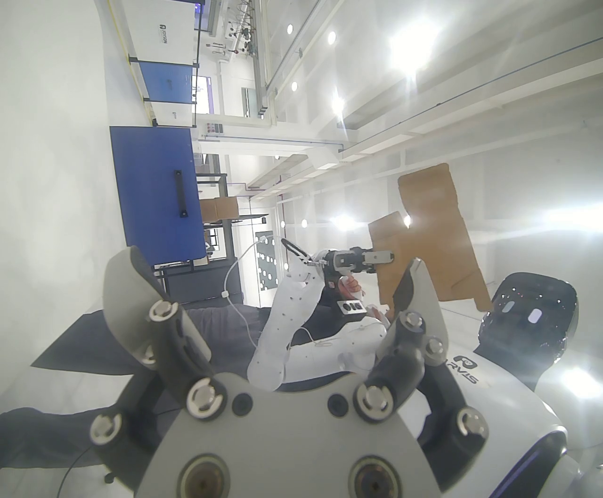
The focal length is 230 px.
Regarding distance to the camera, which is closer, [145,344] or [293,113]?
[145,344]

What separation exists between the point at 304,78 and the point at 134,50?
3.792 m

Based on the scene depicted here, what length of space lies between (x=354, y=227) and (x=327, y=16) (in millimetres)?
4645

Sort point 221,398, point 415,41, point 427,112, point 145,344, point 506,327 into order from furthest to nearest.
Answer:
point 427,112 → point 415,41 → point 506,327 → point 145,344 → point 221,398

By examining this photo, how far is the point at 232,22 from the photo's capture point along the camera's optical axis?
5.335 metres

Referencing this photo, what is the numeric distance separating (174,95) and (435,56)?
4934mm

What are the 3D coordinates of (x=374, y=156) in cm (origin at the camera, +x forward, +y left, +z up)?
(595.7, -218.4, 246.0)

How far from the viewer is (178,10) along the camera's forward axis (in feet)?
9.050

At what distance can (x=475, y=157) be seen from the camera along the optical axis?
4064 mm

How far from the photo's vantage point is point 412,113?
4.430 metres

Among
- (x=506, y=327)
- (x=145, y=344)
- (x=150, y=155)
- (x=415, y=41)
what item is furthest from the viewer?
(x=415, y=41)

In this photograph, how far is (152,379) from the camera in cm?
7.6

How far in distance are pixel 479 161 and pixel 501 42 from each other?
6.089 ft

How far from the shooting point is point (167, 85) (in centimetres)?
415.6

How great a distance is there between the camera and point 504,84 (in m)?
3.200

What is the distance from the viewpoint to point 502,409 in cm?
28.1

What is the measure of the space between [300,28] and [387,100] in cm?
235.6

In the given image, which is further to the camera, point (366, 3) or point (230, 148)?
point (230, 148)

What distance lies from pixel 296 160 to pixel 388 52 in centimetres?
370.5

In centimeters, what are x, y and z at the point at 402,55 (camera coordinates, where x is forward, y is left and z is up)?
(382.4, -195.8, 345.6)

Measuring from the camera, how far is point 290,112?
6.336 meters

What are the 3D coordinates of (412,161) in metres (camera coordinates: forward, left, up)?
(5.086, -2.754, 2.007)

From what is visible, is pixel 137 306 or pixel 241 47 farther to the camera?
pixel 241 47
